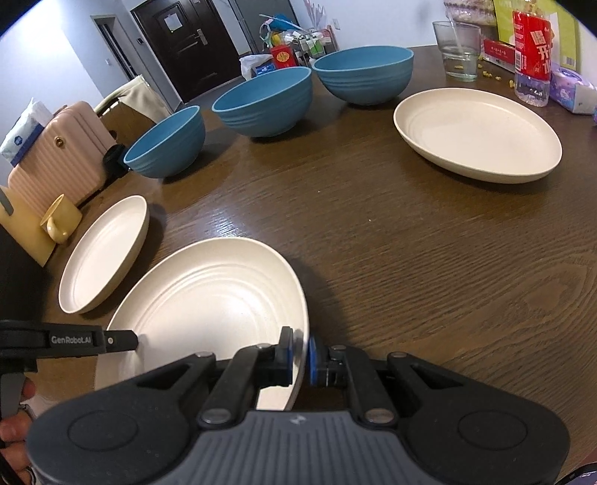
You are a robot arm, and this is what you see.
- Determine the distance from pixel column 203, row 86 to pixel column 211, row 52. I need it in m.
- ~0.65 metres
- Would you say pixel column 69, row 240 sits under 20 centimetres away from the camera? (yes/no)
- No.
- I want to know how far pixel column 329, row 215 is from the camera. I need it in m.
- Pixel column 329, row 215 sits about 0.24 metres away.
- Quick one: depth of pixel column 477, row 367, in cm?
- About 14 centimetres from the camera.
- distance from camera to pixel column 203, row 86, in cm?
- Its depth is about 373 centimetres.
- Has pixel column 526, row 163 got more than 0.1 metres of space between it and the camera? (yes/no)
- Yes.
